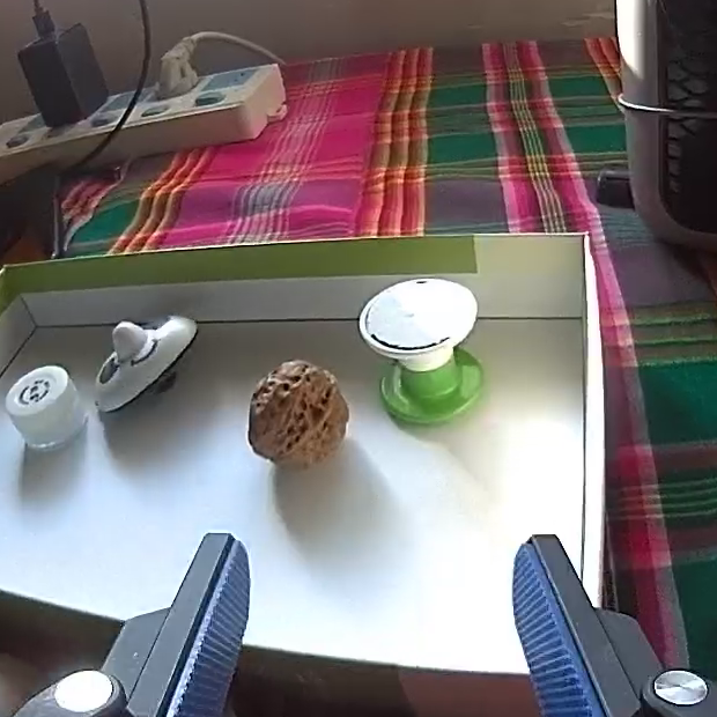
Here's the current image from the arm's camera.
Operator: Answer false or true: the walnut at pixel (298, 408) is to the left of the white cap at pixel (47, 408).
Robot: False
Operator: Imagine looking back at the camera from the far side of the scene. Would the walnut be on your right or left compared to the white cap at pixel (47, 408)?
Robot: Left
